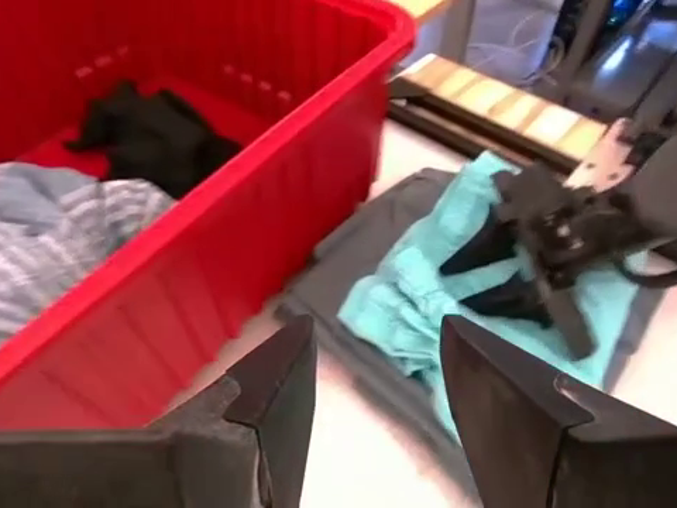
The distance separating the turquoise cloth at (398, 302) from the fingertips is 295 mm.
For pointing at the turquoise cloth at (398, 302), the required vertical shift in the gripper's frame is down.
